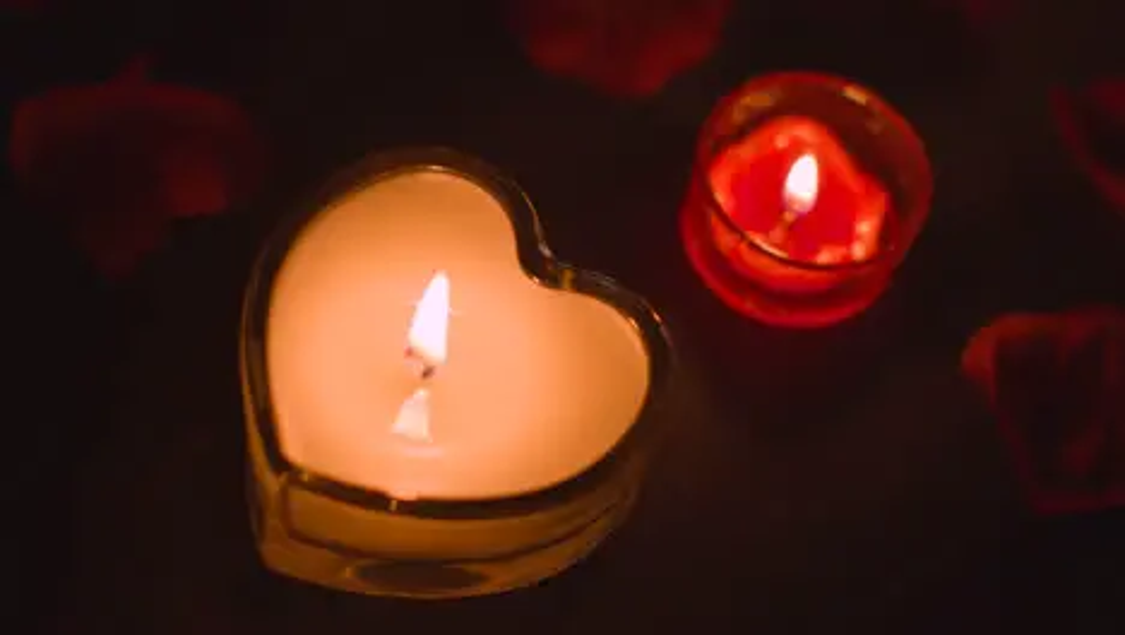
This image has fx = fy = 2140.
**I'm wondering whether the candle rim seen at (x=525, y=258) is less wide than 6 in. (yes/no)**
yes

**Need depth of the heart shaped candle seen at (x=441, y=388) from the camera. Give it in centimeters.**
38 cm

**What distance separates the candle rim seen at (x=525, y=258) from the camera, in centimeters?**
38 cm

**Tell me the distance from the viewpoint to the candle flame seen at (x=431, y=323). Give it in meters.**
0.37 m

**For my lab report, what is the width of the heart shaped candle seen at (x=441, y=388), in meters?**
0.07 m

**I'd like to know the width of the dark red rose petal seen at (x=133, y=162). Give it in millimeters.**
47 mm

